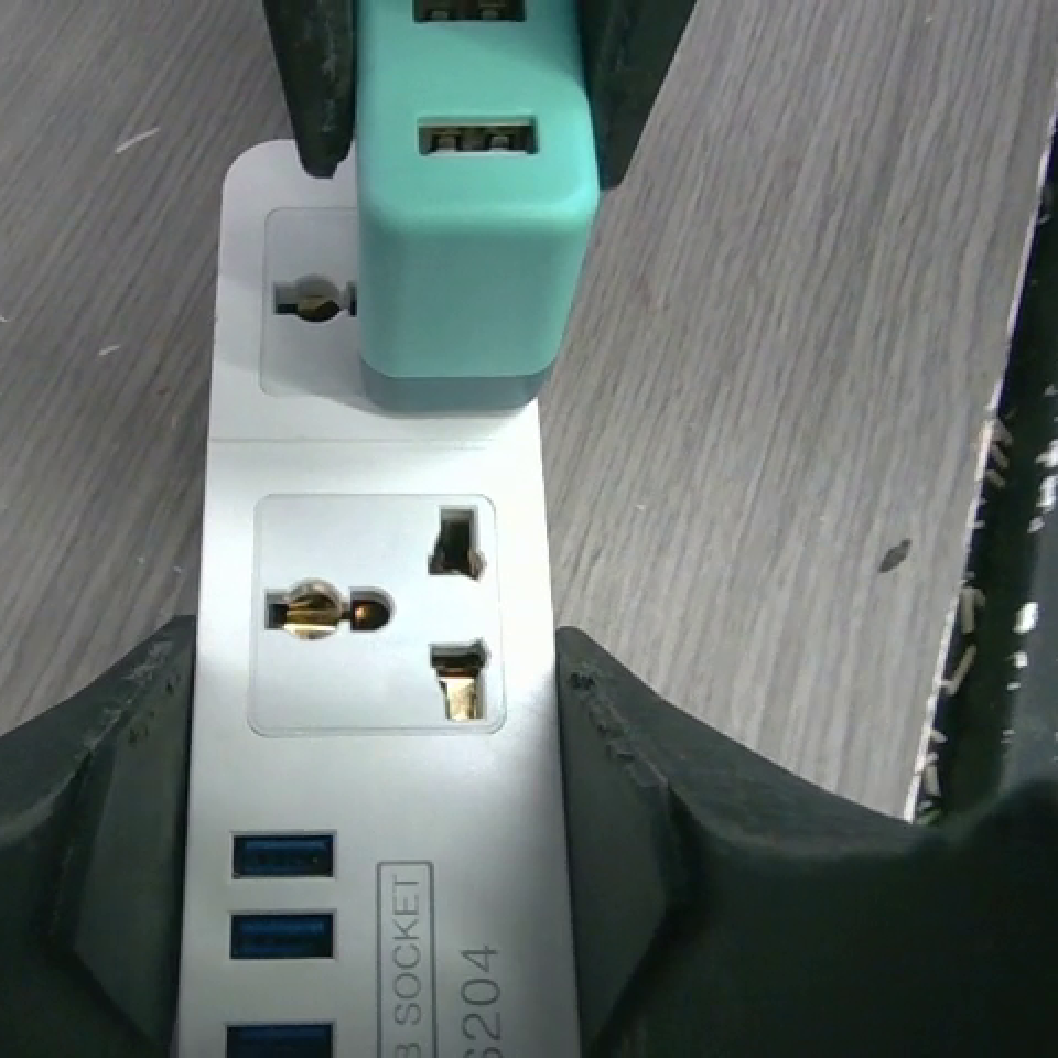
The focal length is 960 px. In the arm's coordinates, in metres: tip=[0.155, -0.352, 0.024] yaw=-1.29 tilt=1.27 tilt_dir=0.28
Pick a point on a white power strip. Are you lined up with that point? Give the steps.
White power strip: pixel (375, 849)
Spot straight below the gripper: (375, 649)
Offset right in the image: about 0.000 m
Offset up in the image: about -0.031 m
Image right, in the arm's axes = (cos(yaw), sin(yaw)) = (cos(-1.29), sin(-1.29)) = (0.277, -0.961)
Image up, in the arm's axes = (-sin(yaw), cos(yaw)) = (0.961, 0.277)
Move = offset right * image right + offset up * image up = 0.000 * (0.277, -0.961) + (-0.031) * (0.961, 0.277) = (-0.030, -0.009) m
Target = tip + move = (0.155, -0.352) + (-0.030, -0.009) = (0.125, -0.361) m
Distance to move = sqrt((-0.030)^2 + (-0.009)^2) = 0.031 m
Lined up (within 0.02 m)? 0.031 >= 0.02, so no
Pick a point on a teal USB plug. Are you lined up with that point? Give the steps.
Teal USB plug: pixel (472, 120)
Spot straight below the gripper: (375, 649)
Offset right in the image: about 0.011 m
Offset up in the image: about 0.037 m
Image right, in the arm's axes = (cos(yaw), sin(yaw)) = (cos(-1.29), sin(-1.29)) = (0.277, -0.961)
Image up, in the arm's axes = (-sin(yaw), cos(yaw)) = (0.961, 0.277)
Move = offset right * image right + offset up * image up = 0.011 * (0.277, -0.961) + 0.037 * (0.961, 0.277) = (0.039, 0.000) m
Target = tip + move = (0.155, -0.352) + (0.039, 0.000) = (0.194, -0.352) m
Distance to move = sqrt(0.039^2 + 0.000^2) = 0.039 m
Lined up (within 0.02 m)? 0.039 >= 0.02, so no
